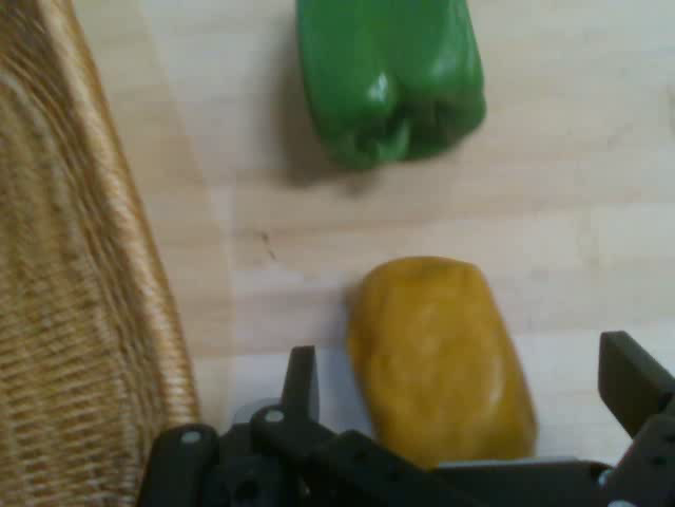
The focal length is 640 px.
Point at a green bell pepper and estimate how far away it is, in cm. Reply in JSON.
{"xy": [390, 78], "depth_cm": 21.3}
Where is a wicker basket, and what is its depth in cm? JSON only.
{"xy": [75, 316], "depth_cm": 26.5}
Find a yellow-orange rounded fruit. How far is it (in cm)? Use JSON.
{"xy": [439, 355], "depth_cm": 21.3}
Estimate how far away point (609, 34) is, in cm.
27.2
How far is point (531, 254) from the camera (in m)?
0.261
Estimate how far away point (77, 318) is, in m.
0.265
